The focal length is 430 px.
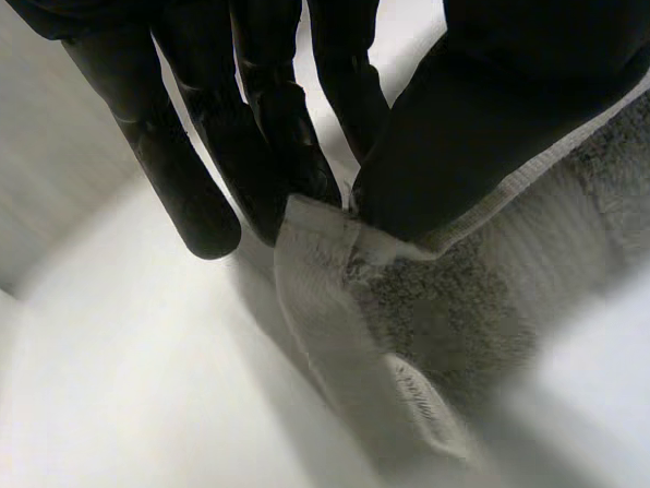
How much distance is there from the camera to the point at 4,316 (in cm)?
53.3

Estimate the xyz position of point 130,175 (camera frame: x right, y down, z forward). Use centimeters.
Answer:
(-28.1, -9.9, 61.9)

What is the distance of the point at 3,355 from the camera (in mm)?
470

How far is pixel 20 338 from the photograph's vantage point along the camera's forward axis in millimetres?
485

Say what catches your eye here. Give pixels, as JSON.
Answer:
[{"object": "towel", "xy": [468, 302]}]

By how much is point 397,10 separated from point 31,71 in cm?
46.2

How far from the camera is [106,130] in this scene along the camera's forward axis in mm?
585

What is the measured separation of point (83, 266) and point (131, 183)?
0.491 ft

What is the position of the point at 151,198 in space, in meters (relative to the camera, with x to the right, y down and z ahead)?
(-0.232, -0.061, 0.573)

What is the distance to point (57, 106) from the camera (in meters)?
0.549

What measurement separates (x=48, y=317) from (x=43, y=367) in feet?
0.348

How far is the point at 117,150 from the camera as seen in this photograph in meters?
0.600

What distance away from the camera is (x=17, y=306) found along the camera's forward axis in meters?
0.573

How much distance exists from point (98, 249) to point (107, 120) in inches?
7.03

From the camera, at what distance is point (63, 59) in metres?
0.538
